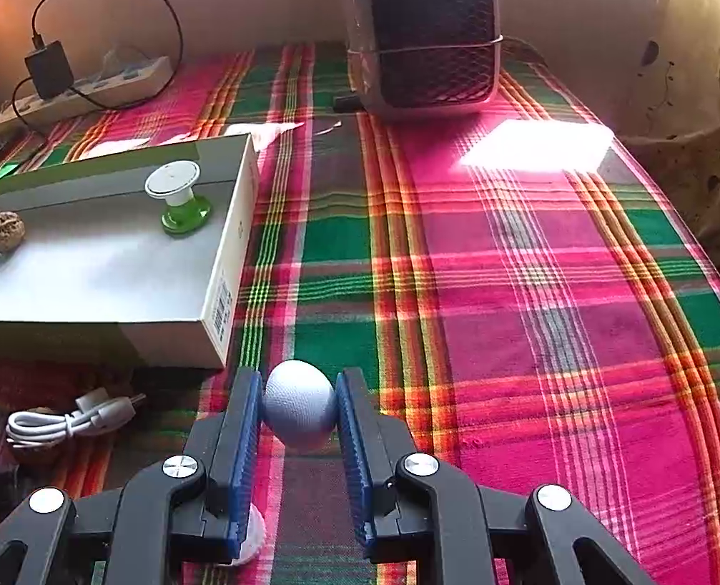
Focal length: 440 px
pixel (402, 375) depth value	18.4 centimeters
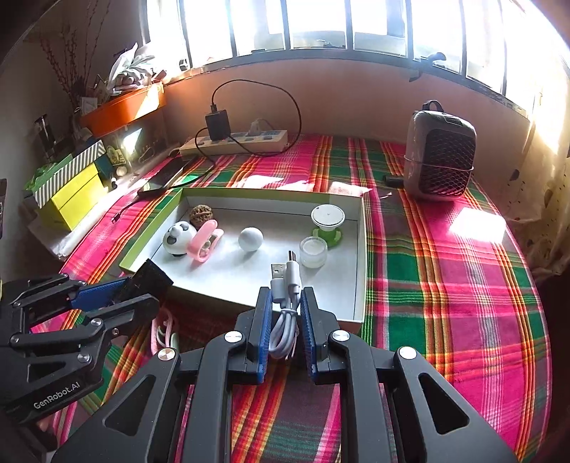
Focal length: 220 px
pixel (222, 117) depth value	42.0 centimeters
